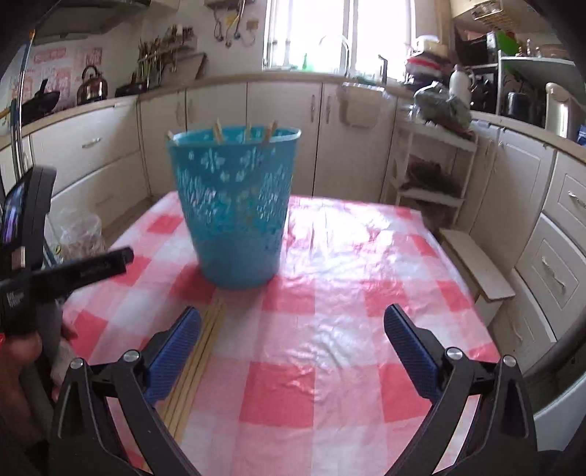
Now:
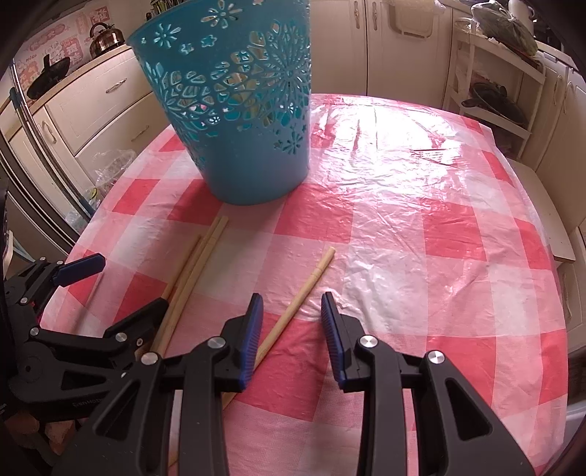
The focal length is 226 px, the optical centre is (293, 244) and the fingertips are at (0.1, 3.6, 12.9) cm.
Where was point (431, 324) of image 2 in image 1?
[378, 358]
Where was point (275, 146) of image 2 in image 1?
[264, 250]
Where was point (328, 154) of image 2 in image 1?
[292, 252]
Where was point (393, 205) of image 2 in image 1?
[342, 287]
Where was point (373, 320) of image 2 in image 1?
[338, 360]
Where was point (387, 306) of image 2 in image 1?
[346, 350]
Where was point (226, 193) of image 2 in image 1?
[222, 280]
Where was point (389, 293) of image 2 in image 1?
[346, 342]
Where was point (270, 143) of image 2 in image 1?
[261, 248]
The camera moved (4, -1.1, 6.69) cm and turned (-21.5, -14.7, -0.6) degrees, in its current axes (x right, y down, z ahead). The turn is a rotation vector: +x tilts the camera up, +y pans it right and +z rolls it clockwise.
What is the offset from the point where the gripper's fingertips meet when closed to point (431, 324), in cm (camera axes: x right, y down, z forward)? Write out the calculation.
In image 1: (378, 358)
Lens distortion: too large to triangulate
Estimated depth ≈ 11.0 cm
Right of the camera ≈ 8.3 cm
Down from the camera ≈ 4.8 cm
Offset = (right, down, depth) - fingertips = (8.3, 4.8, 11.0) - (0.1, 3.6, 12.9) = (8.2, 1.2, -1.9) cm
Between the fingers? no
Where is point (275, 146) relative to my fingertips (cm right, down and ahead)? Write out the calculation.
In image 1: (264, 250)
Lens distortion: small
With the camera's turn undone = (264, 250) rotated by (21.5, 14.7, 0.6) degrees = (323, 161)
Disparity in x = 323 - 275 = 48 px
Pixels from centre = 323 - 293 = 30 px
Depth = (focal length * move right - pixels from centre * move ahead) / disparity = (226 * 4 - 30 * 6.69) / 48 = (904 - 200.7) / 48 = 703.3 / 48 = 14.7 cm
Right of the camera ≈ -1.2 cm
Down from the camera ≈ -6.8 cm
Offset = (right, down, depth) - fingertips = (-1.2, -6.8, 14.7) - (0.1, 3.6, 12.9) = (-1.3, -10.4, 1.8) cm
Between the fingers? no
